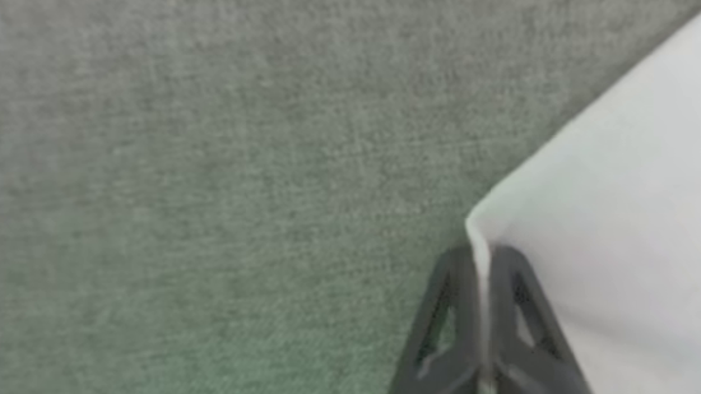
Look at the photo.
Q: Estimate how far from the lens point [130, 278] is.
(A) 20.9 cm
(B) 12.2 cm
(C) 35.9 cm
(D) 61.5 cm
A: B
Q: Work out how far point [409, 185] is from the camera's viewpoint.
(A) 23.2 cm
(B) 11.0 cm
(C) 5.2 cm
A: B
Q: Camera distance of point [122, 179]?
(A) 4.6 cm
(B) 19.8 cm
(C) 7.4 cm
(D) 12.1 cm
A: D
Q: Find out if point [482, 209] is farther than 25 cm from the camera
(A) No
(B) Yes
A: A
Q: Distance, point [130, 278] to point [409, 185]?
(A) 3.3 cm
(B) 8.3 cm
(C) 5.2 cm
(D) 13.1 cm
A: C
